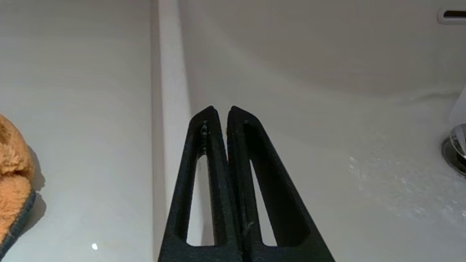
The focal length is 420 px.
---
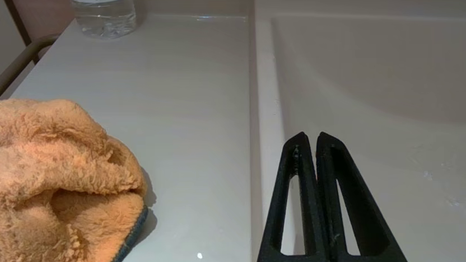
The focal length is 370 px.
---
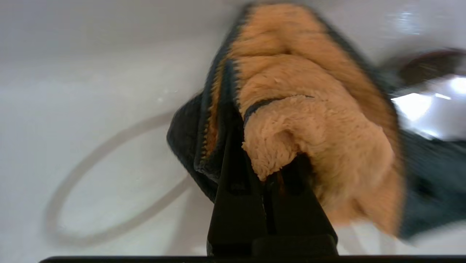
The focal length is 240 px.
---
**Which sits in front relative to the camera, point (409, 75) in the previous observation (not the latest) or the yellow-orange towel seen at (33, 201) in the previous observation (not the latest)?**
Out of point (409, 75) in the previous observation (not the latest) and the yellow-orange towel seen at (33, 201) in the previous observation (not the latest), closest to the camera is the yellow-orange towel seen at (33, 201) in the previous observation (not the latest).

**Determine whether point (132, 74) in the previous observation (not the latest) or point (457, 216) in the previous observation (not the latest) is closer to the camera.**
Measured from the camera, the closer of point (132, 74) in the previous observation (not the latest) and point (457, 216) in the previous observation (not the latest) is point (457, 216) in the previous observation (not the latest).

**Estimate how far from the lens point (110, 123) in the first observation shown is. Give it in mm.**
In camera coordinates, point (110, 123) in the first observation shown has a depth of 303 mm.

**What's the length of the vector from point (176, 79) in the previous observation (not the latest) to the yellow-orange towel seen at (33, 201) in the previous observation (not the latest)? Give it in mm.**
Measured point to point, point (176, 79) in the previous observation (not the latest) and the yellow-orange towel seen at (33, 201) in the previous observation (not the latest) are 232 mm apart.

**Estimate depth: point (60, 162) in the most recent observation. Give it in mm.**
The range from the camera to point (60, 162) in the most recent observation is 152 mm.

